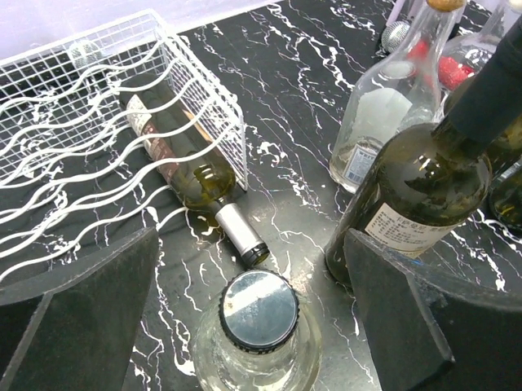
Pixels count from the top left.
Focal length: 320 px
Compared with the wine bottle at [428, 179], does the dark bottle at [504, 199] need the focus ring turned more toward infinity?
yes
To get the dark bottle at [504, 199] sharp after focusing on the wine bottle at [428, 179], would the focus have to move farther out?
yes
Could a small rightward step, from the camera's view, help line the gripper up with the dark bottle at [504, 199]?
yes
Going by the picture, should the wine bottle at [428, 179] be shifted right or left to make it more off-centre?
right
